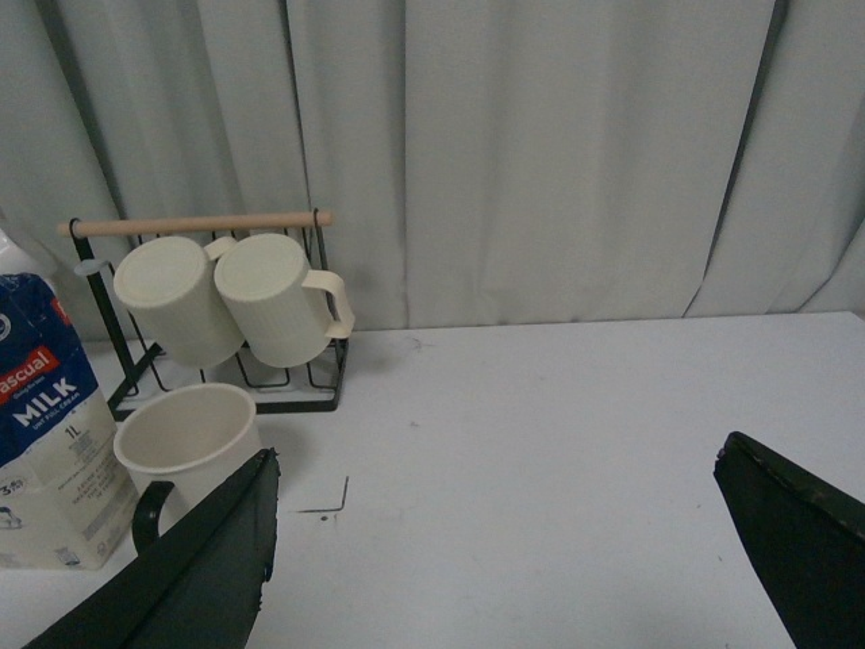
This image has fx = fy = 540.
The true width of the cup near (272, 291) is nine centimetres.
